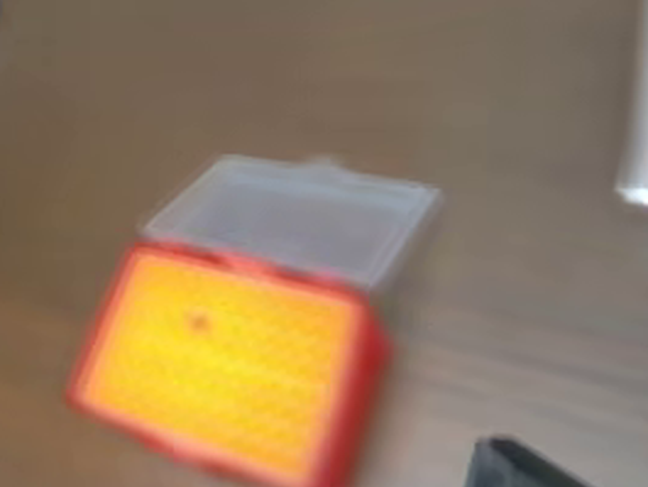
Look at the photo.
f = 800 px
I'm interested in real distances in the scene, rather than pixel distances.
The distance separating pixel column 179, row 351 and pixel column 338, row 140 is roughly 15.7 centimetres.
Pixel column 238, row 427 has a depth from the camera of 33.2 centimetres.
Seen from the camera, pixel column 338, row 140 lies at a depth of 44.7 centimetres.
